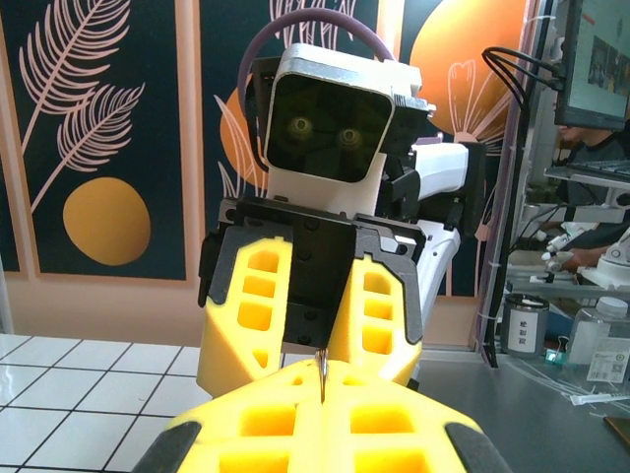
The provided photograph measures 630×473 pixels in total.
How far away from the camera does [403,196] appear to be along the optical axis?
0.294m

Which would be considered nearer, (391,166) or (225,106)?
(391,166)

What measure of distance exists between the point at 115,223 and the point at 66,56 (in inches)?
12.30

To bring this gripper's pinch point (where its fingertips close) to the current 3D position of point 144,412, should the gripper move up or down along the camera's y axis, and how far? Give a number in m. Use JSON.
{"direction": "down", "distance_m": 0.226}

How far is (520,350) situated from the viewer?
2.483 feet

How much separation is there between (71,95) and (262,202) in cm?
73.6

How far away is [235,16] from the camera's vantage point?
0.672 metres

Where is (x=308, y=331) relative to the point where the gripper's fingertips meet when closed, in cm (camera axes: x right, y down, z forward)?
(-0.4, 1.0, 9.3)

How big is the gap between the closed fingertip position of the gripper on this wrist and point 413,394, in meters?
0.027

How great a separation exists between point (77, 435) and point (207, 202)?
1.404 ft

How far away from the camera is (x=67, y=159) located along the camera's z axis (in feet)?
2.445

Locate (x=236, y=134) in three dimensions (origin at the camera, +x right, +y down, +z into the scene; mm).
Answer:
(-142, -194, 725)

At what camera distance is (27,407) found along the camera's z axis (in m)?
0.575

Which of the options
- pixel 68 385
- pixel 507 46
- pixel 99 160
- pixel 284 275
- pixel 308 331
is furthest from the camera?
pixel 99 160

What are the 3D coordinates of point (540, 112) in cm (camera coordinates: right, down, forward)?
(39.1, -21.6, 66.2)

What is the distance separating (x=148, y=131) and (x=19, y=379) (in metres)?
0.477

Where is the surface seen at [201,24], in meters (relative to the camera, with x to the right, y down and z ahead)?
(-0.196, -0.376, 0.677)

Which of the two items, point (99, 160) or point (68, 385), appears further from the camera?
point (99, 160)

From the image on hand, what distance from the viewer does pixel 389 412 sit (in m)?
0.072

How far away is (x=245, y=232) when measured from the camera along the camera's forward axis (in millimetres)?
150

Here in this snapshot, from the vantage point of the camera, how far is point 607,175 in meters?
0.589

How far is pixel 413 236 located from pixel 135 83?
698mm

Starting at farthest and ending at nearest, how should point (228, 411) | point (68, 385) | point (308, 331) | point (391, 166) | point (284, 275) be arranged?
point (68, 385) > point (391, 166) > point (308, 331) > point (284, 275) > point (228, 411)

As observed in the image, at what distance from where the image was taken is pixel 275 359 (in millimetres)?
114

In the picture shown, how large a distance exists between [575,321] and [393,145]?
0.721 meters

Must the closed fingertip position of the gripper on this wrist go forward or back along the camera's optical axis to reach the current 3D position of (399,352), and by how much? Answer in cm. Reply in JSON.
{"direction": "forward", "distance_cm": 3.2}

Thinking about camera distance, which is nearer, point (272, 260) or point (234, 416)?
point (234, 416)
